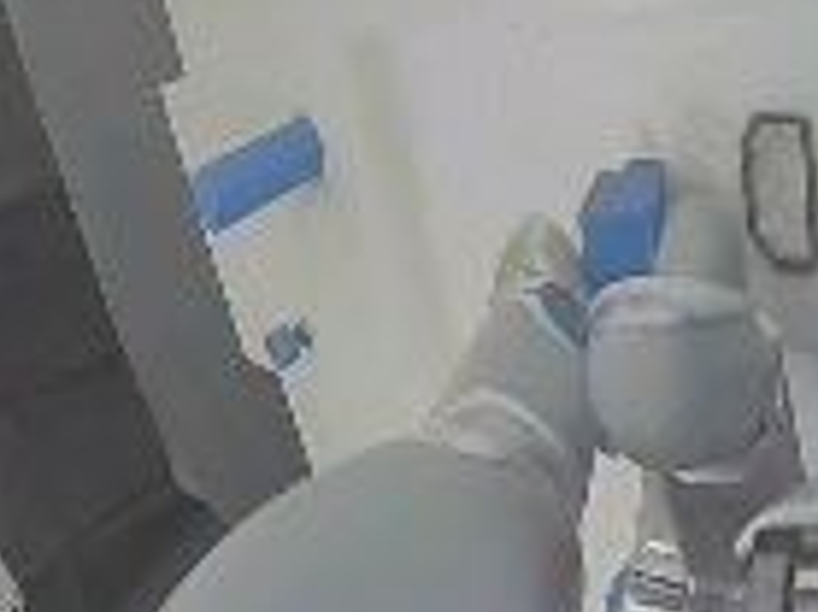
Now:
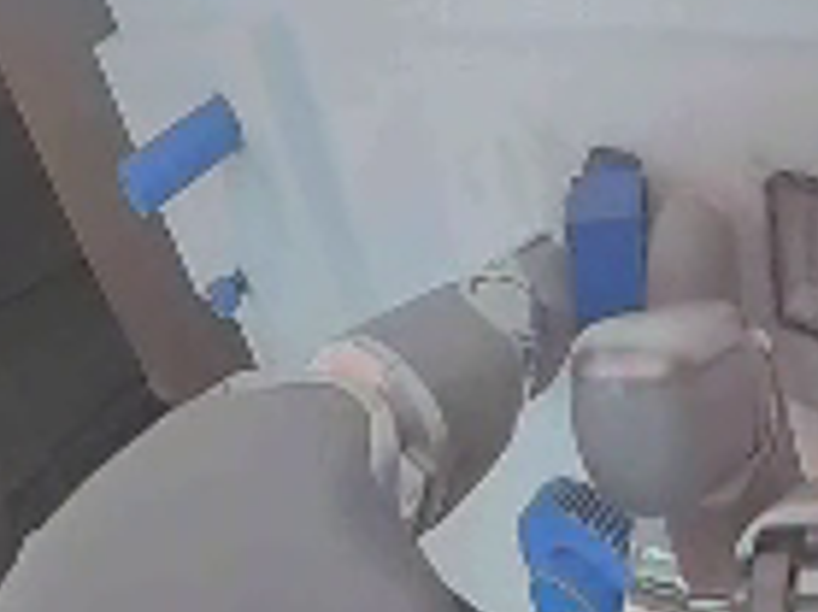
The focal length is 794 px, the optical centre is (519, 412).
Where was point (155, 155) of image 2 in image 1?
[223, 175]
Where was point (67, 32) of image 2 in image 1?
[127, 86]
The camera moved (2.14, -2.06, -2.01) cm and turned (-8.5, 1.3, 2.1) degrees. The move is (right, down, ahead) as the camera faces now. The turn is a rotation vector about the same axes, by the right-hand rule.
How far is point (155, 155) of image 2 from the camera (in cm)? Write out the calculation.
Same point in image 1: (223, 175)
Lens distortion: too large to triangulate
Depth ≈ 21.4 cm
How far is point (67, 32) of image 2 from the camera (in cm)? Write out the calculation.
Same point in image 1: (127, 86)
Lens distortion: too large to triangulate
Depth ≈ 37.0 cm
